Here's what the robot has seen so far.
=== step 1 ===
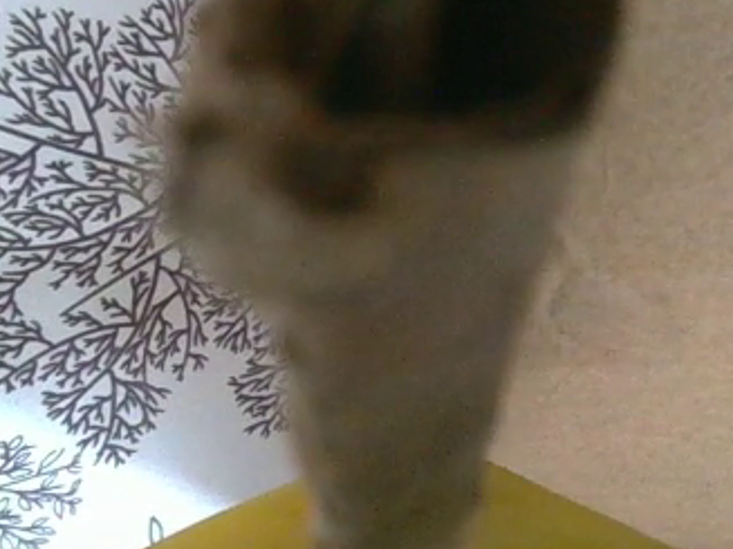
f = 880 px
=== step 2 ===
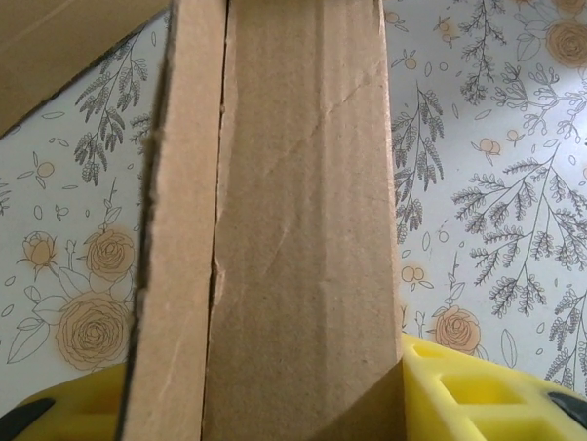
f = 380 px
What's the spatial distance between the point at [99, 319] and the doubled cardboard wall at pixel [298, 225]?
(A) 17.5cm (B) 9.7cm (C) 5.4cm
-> (A)
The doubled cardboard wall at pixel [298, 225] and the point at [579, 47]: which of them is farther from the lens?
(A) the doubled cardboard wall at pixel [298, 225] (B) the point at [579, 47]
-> (B)
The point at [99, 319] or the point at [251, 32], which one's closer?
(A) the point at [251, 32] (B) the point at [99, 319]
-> (A)
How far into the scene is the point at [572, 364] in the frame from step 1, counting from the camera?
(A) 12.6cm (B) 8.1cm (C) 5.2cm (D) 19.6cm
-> (A)
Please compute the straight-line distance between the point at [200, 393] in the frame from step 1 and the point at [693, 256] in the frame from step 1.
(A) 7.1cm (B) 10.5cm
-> (A)
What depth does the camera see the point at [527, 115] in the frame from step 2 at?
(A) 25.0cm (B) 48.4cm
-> (A)
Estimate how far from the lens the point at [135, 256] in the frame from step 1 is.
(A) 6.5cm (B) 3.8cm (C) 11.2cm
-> (C)
